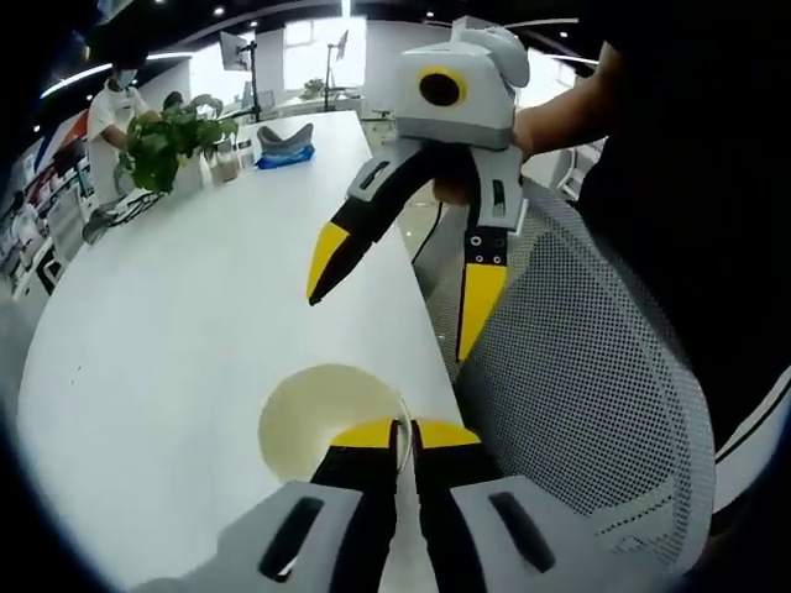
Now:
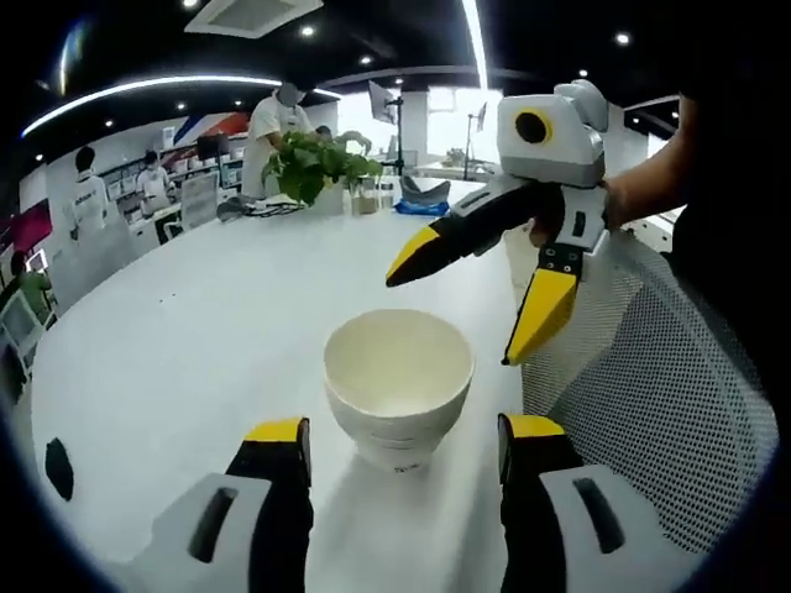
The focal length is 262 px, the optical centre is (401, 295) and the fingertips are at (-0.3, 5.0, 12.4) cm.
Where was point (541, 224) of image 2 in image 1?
[442, 180]
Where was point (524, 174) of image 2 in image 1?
[424, 134]
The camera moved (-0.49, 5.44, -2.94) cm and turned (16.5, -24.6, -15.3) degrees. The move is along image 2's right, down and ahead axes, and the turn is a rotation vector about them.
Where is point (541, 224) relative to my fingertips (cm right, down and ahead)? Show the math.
Same point in image 1: (442, 180)
Lens distortion: too large to triangulate
Estimated depth ≈ 18.6 cm
Right of the camera ≈ 11.5 cm
Down from the camera ≈ -5.8 cm
From the fingertips = (right, down, depth) − fingertips = (11.5, -5.8, 18.6) − (-0.3, 5.0, 12.4) = (11.8, -10.8, 6.2) cm
Between the fingers? no
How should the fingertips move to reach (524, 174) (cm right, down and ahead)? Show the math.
Same point in image 1: (424, 134)
Lens distortion: too large to triangulate
Estimated depth ≈ 16.6 cm
Right of the camera ≈ 9.3 cm
Down from the camera ≈ -9.1 cm
From the fingertips = (right, down, depth) − fingertips = (9.3, -9.1, 16.6) − (-0.3, 5.0, 12.4) = (9.6, -14.1, 4.2) cm
Between the fingers? no
